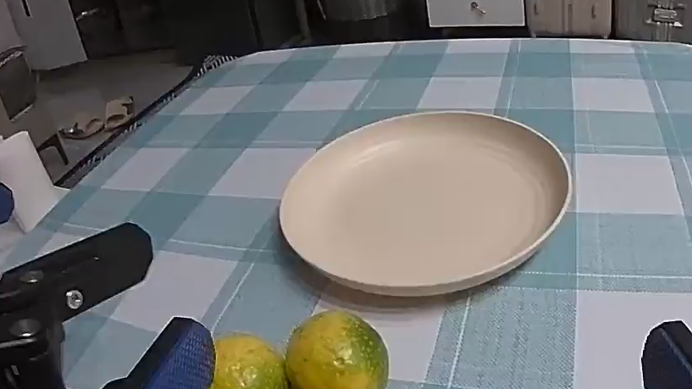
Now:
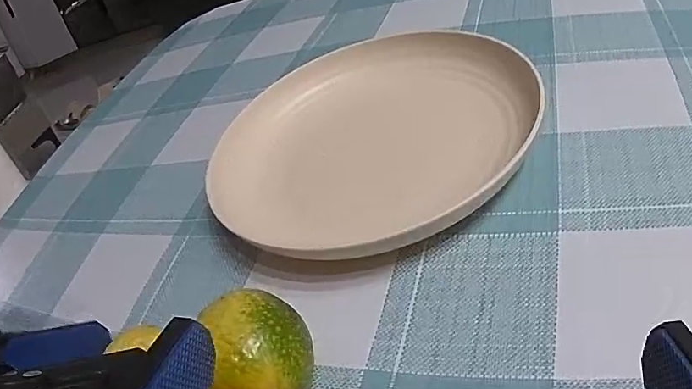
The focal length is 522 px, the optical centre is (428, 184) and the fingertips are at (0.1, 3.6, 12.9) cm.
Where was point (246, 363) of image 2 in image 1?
[345, 368]
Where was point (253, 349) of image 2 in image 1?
[352, 357]
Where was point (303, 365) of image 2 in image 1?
[385, 374]
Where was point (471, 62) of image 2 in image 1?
[509, 145]
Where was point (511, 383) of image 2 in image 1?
out of view
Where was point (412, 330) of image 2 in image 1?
[461, 356]
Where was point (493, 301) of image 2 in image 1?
[525, 338]
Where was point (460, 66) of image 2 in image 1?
[500, 148]
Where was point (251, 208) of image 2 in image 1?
[323, 245]
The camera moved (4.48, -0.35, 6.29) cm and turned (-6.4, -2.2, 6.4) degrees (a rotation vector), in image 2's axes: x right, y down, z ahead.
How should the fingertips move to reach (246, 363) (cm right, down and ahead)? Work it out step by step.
In image 1: (345, 368)
Lens distortion: too large to triangulate
Depth by eye ≈ 17.8 cm
Right of the camera ≈ -6.8 cm
Down from the camera ≈ 6.7 cm
Offset = (right, down, depth) − fingertips = (-6.8, 6.7, 17.8) − (0.1, 3.6, 12.9) = (-6.9, 3.1, 4.9) cm
Between the fingers? no
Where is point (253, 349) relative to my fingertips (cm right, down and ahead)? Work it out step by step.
In image 1: (352, 357)
Lens distortion: noticeable, but triangulation still works here
With the camera's turn undone = (352, 357) rotated by (6.4, 2.2, -6.4) degrees = (390, 300)
Shift in x = 390 − 253 = 137 px
Pixels from centre = 390 − 428 = -38 px
Depth = (focal length × move right − pixels from centre × move ahead) / shift = (522 × 4.48 − (-38) × 6.29) / 137 = (2338.56 − (-239.02)) / 137 = 2577.58 / 137 = 18.8 cm
Right of the camera ≈ -6.8 cm
Down from the camera ≈ 6.4 cm
Offset = (right, down, depth) − fingertips = (-6.8, 6.4, 18.8) − (0.1, 3.6, 12.9) = (-6.9, 2.8, 5.9) cm
Between the fingers? no
